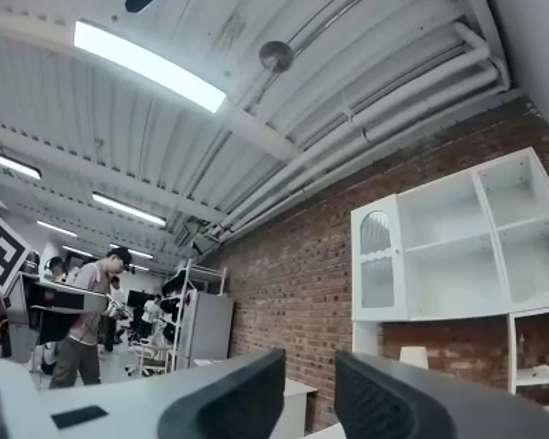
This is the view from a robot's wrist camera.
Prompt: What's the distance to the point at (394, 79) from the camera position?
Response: 1.36 meters

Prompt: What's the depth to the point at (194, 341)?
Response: 2.29 meters

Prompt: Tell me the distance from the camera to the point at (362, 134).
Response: 1.47 meters

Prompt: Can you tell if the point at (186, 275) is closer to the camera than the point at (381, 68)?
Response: no

